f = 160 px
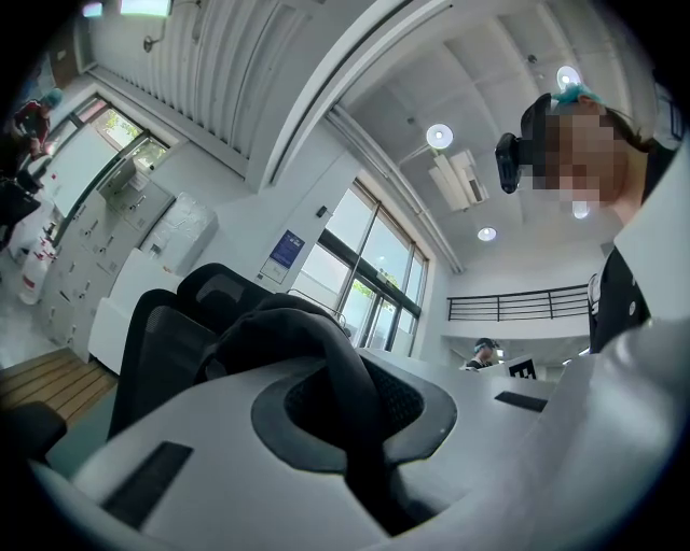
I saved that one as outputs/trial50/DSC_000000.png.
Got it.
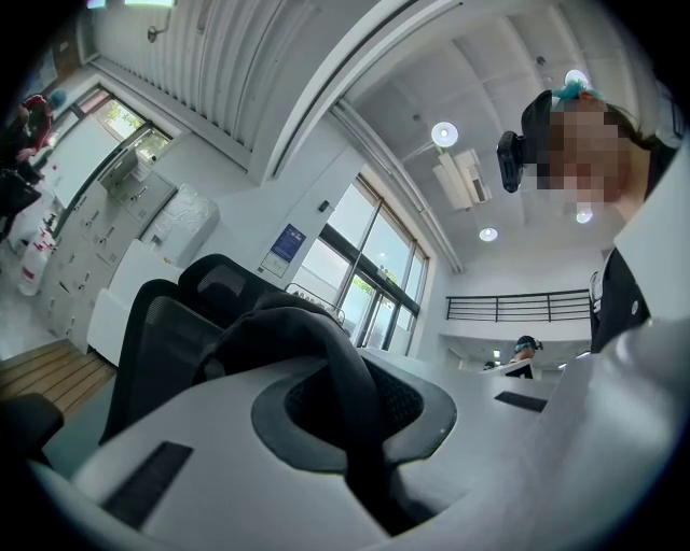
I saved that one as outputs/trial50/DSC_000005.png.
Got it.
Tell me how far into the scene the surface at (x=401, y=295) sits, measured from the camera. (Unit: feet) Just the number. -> 13
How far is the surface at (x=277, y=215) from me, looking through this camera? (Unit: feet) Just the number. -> 7
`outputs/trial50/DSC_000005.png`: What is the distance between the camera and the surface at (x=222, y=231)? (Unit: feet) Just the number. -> 5
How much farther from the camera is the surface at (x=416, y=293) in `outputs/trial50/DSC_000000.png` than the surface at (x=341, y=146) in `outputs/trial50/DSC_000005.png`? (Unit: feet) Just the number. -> 5
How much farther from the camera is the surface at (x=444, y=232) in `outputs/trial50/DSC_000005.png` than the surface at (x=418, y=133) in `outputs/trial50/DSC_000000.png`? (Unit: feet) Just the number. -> 5
